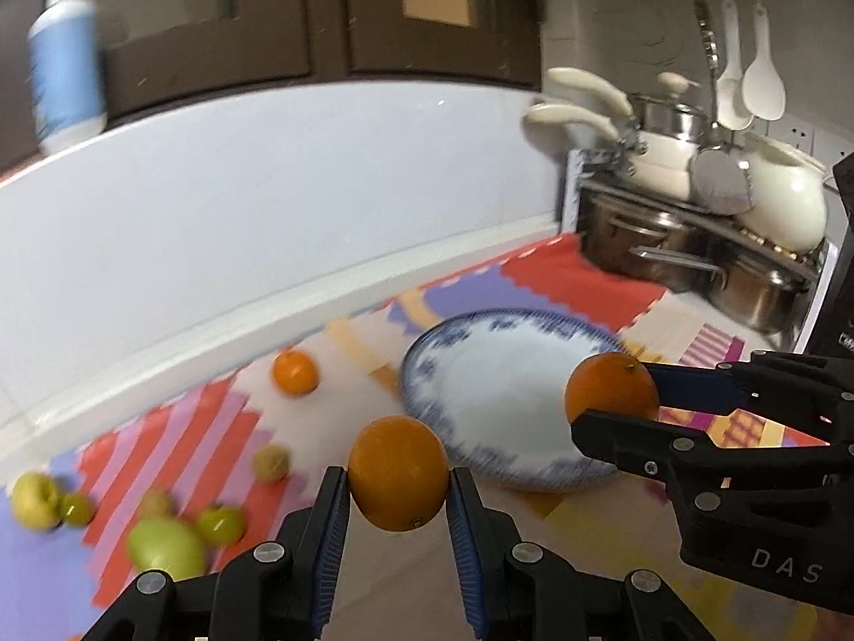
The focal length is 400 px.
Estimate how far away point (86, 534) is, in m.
0.21
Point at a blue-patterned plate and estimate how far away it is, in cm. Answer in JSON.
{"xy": [505, 403], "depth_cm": 31.0}
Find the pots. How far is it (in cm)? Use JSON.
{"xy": [694, 240], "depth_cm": 40.6}
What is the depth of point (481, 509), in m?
0.10
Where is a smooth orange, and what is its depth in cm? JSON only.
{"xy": [398, 474], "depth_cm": 10.7}
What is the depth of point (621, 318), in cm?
40.9
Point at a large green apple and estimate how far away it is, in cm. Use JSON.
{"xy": [167, 546], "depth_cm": 17.7}
